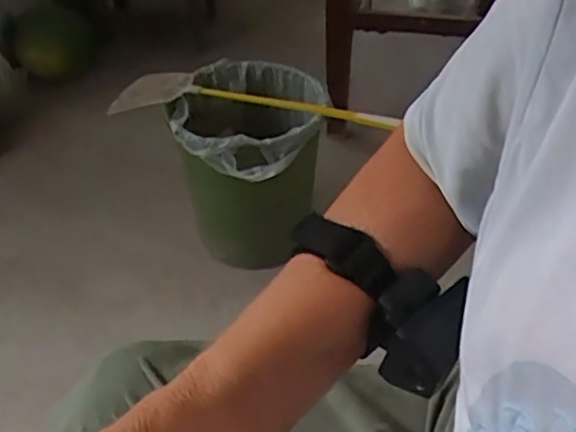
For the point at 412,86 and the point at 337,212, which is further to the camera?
the point at 412,86

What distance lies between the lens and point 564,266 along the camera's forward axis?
0.217 meters

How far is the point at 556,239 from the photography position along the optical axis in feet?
0.736

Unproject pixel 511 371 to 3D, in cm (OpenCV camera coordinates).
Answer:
(8.6, 5.9, 23.5)

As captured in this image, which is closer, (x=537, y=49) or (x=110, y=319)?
(x=537, y=49)

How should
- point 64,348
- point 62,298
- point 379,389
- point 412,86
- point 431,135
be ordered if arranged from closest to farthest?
point 431,135 → point 379,389 → point 64,348 → point 62,298 → point 412,86

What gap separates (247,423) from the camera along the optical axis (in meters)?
0.275

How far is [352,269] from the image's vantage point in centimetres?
31.8

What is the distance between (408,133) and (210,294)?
78.6 cm

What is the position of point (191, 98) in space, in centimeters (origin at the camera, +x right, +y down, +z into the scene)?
(-16.4, -20.0, 104.3)

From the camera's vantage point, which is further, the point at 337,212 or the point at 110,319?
the point at 110,319

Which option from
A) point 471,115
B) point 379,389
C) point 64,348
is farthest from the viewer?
point 64,348

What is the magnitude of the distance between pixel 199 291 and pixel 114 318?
153 millimetres

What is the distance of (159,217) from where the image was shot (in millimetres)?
1496

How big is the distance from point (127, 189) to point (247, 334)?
3.739 feet

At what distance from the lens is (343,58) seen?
1.333 m

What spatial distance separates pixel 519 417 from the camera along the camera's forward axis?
0.770 ft

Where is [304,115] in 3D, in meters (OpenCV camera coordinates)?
(0.026, -0.162, 0.986)

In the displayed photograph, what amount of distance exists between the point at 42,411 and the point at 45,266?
657 millimetres

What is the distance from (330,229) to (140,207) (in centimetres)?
118.2

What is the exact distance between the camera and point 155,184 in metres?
1.387

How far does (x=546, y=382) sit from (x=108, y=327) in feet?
2.881

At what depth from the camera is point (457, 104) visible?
315mm
